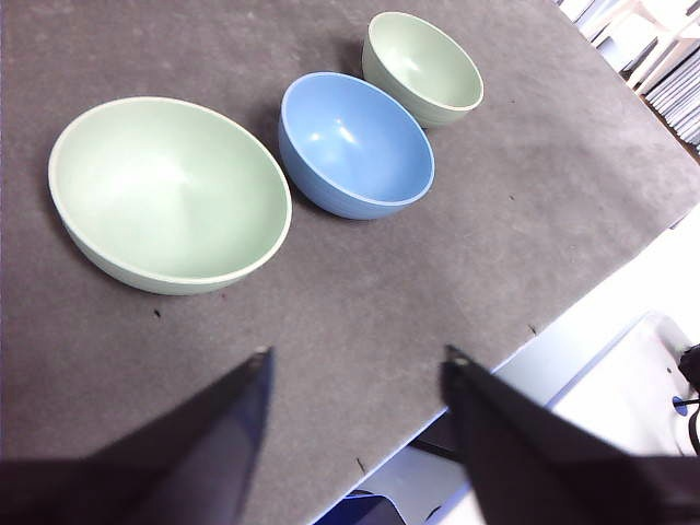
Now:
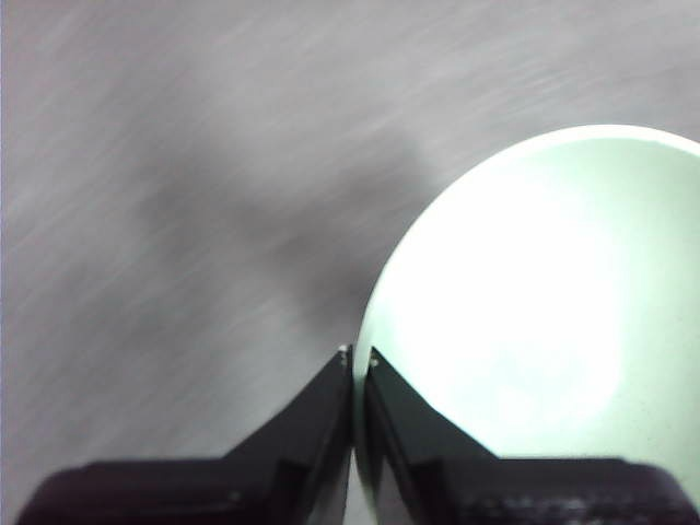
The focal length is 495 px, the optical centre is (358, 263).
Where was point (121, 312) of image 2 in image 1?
[8, 92]
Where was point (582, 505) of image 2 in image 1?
on the gripper
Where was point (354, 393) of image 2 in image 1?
on the gripper
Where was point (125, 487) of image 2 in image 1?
on the gripper
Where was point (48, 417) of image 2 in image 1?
out of view
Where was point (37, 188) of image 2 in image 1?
out of view
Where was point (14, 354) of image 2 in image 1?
out of view
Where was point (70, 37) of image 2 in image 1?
out of view
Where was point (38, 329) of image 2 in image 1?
out of view
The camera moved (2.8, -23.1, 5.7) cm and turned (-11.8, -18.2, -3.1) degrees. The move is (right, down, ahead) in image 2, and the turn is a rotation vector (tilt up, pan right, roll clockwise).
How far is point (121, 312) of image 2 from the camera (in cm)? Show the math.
Same point in image 1: (8, 92)
Lens distortion: small
With the camera's turn undone = (8, 92) rotated by (11.8, 18.2, 3.1) degrees = (197, -10)
Parallax in y = -10 − 312 = -322 px
Pixels from centre = -10 − 263 = -273 px
Depth = (focal length × move down − pixels from centre × move ahead) / parallax = (495 × (-23.1) − (-273) × 5.7) / (-322) = (-11434.5 − (-1556.1)) / (-322) = -9878.4 / (-322) = 30.7 cm
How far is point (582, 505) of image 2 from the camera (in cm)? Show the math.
Same point in image 1: it moves with the camera, so can't triangulate
Depth ≈ 5.2 cm
